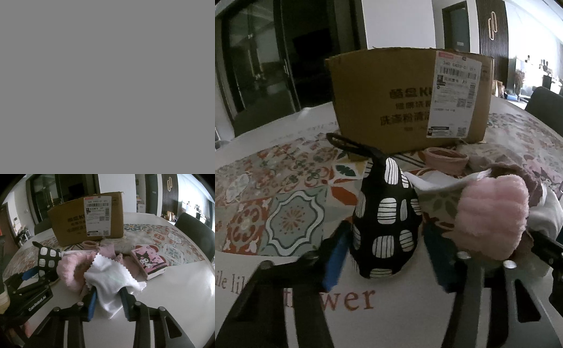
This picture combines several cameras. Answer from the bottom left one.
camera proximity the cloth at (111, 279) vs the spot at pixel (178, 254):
The cloth at (111, 279)
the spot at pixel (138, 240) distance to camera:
25 centimeters
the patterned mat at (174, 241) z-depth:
24 centimeters
